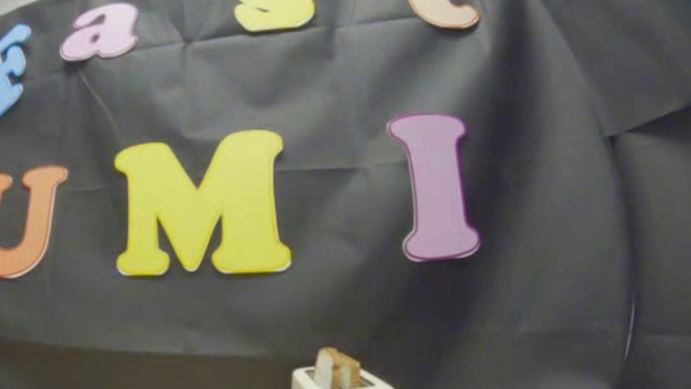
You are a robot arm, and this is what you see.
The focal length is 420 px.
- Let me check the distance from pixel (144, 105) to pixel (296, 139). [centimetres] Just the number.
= 35.4
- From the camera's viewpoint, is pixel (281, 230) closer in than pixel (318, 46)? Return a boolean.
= True
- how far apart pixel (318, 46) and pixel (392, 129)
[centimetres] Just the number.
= 27.4
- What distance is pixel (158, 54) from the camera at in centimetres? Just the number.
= 90.6
